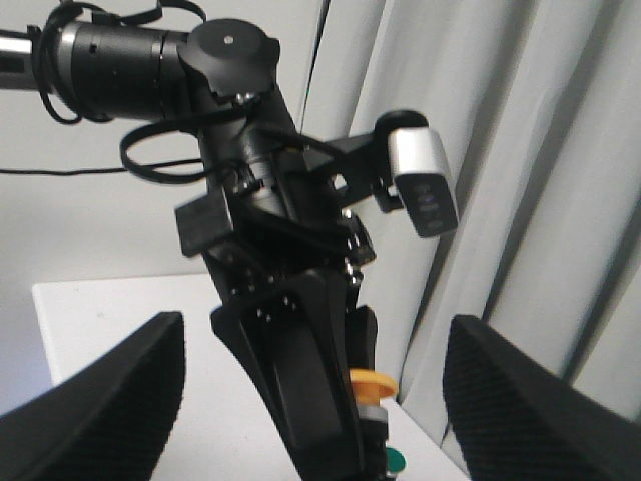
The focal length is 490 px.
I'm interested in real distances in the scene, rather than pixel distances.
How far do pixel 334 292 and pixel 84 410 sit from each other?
135 mm

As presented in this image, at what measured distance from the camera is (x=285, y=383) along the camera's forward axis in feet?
0.653

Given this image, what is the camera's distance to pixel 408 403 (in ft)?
2.607

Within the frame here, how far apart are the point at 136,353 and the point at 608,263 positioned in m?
0.558

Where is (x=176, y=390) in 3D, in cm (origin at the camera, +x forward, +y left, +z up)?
(11.0, 3.1, -3.6)

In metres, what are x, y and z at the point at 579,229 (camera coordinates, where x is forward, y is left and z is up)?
(0.535, -0.282, -0.001)

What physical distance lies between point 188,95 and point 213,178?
68 mm

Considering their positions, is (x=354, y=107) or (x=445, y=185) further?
(x=354, y=107)

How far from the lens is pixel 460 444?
0.109 meters

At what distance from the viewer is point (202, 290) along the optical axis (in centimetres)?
98.6

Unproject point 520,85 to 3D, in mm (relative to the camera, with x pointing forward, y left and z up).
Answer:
(577, -236, 166)

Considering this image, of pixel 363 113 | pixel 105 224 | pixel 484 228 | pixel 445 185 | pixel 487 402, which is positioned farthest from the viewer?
pixel 105 224

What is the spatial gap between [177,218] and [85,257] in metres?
0.778

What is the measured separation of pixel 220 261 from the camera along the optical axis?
0.659 feet

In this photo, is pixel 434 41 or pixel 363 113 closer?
pixel 434 41

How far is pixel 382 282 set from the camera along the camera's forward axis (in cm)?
81.2

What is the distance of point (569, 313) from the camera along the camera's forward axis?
55.8 centimetres

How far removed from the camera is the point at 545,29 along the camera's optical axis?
0.542m

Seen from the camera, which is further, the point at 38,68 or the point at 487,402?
the point at 38,68

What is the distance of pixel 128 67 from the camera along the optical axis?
28.3 centimetres

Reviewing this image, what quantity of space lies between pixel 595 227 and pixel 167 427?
0.531m

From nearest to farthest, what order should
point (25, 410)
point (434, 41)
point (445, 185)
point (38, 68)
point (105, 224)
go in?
point (25, 410)
point (445, 185)
point (38, 68)
point (434, 41)
point (105, 224)

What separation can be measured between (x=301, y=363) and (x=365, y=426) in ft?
0.125
